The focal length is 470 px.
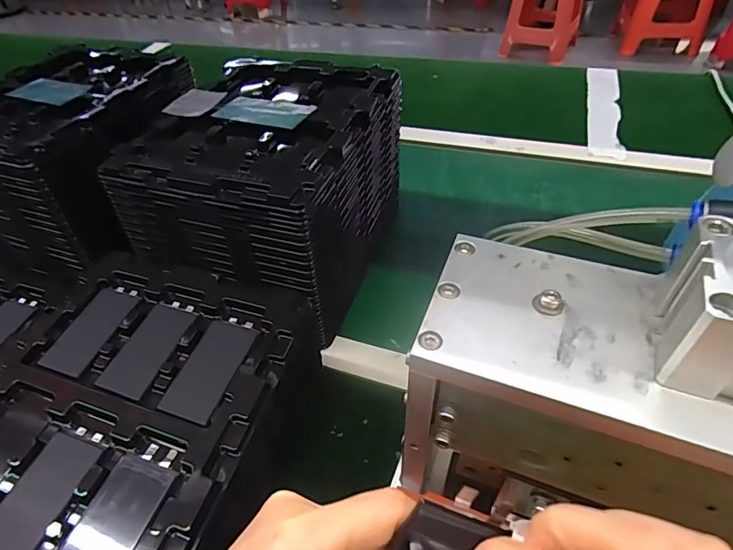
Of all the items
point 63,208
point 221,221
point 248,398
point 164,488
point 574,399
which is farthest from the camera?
point 63,208

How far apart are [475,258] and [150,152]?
37.8 cm

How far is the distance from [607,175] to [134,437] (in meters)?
0.65

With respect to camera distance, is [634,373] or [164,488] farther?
[164,488]

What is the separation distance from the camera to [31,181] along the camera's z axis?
44.9cm

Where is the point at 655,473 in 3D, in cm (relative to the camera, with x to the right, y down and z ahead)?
(11.1, 7.7, 19.5)

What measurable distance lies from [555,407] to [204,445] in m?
0.22

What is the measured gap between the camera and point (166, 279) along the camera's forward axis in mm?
414

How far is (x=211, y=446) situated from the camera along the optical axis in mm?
304

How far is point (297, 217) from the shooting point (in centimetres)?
37.9

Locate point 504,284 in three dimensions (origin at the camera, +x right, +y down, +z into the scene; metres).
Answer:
(0.062, 0.004, 0.223)

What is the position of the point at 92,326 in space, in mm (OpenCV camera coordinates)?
(-229, 43, 375)

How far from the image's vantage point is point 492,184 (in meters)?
0.69

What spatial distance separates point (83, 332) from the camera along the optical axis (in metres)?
0.37

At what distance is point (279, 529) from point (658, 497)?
6.03 inches

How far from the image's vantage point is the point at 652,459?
191 mm

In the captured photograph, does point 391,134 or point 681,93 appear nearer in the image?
point 391,134

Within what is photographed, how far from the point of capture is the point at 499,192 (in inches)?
26.82

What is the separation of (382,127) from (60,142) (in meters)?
0.33

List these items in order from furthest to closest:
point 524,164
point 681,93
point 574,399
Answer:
point 681,93 → point 524,164 → point 574,399

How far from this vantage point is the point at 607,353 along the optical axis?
0.20 m

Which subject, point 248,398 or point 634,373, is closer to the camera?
point 634,373

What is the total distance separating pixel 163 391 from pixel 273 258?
0.15m
